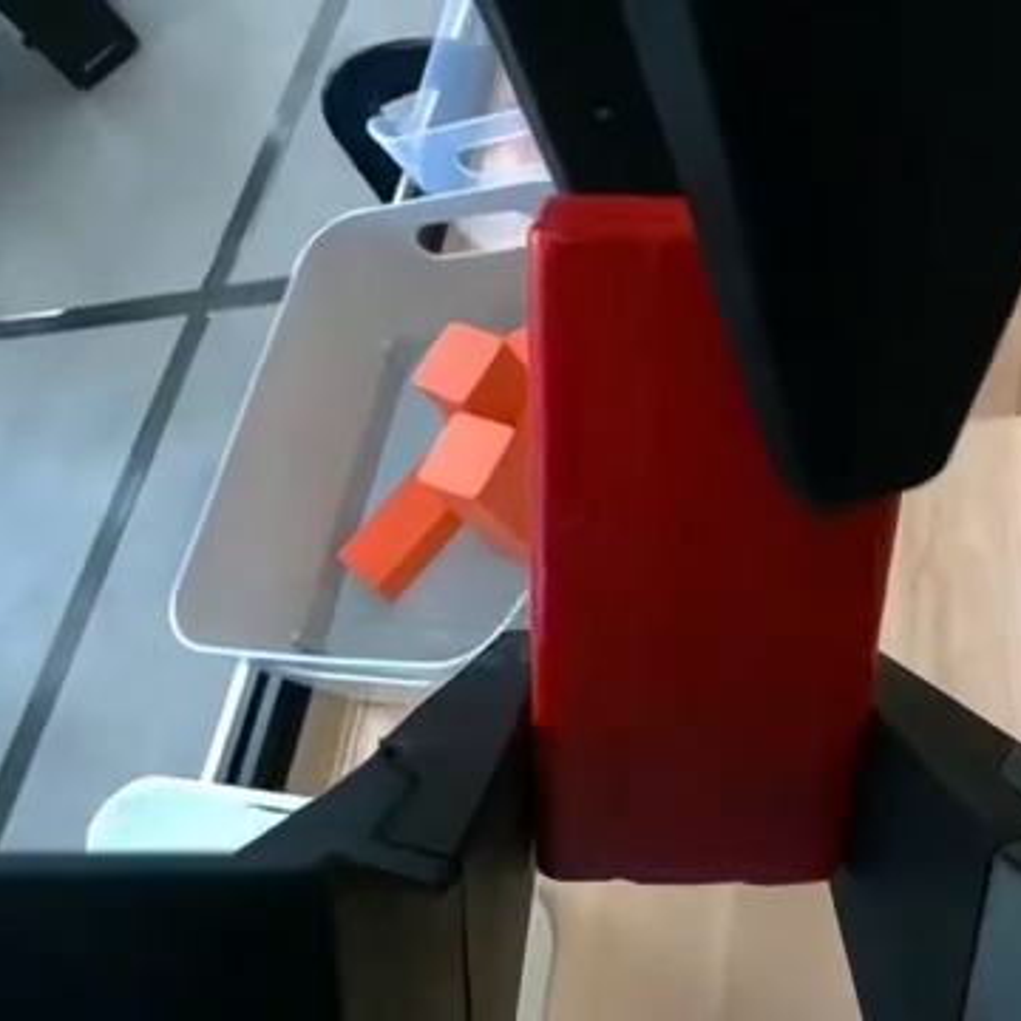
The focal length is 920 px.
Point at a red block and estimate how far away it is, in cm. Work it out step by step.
Pixel: (707, 582)
Endpoints: (534, 540), (889, 540)
Span in pixels = 889 - 534 = 355 px
Real span ≈ 2.9 cm
Distance from the camera = focal length · real span / span in pixels = 920 · 2.9 / 355 = 7.5 cm
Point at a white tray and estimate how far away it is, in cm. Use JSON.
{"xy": [336, 429], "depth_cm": 39.7}
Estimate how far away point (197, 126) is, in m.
2.386
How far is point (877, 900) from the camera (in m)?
0.081
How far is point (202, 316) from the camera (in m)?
1.980
